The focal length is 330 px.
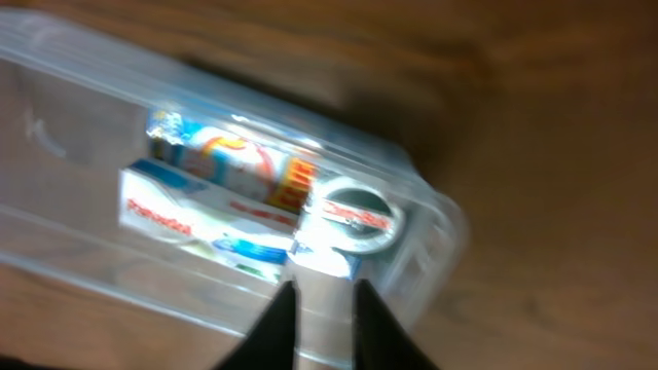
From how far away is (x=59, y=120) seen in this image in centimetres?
26.3

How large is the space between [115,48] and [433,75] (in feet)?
0.727

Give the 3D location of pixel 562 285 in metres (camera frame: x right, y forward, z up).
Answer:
(0.202, 0.281, -0.087)

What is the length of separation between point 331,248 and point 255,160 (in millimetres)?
80

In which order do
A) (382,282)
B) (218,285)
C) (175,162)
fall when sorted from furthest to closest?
(218,285)
(382,282)
(175,162)

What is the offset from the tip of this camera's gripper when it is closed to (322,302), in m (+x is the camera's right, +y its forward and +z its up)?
(-0.003, 0.222, -0.078)

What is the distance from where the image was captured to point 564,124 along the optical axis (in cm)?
22.5

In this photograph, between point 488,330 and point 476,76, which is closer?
point 476,76

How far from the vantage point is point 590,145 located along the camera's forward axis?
229 mm

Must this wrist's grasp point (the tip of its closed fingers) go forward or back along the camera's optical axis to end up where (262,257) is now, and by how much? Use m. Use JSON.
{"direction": "forward", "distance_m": 0.132}

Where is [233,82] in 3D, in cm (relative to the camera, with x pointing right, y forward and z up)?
(-6.5, 23.7, 7.2)

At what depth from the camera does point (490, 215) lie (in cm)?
26.0

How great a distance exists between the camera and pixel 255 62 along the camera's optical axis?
229 mm

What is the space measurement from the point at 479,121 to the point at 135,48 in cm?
24.6

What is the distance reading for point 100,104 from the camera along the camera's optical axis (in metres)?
0.253

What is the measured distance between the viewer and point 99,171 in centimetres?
28.0

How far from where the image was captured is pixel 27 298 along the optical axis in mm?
363

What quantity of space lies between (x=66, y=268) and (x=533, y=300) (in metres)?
0.450

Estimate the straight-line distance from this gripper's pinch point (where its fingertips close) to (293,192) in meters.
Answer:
0.146

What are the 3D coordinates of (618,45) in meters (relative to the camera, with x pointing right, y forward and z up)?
(0.178, 0.202, 0.084)

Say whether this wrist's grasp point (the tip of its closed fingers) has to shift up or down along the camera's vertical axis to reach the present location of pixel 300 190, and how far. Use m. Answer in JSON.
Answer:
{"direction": "up", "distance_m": 0.030}

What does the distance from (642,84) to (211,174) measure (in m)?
0.289

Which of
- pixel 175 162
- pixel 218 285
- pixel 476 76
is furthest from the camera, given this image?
pixel 218 285

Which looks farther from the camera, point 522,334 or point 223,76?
point 522,334

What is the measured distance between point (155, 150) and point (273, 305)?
0.666 feet

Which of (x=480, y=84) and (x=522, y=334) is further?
(x=522, y=334)

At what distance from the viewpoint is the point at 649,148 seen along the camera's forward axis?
0.740 feet
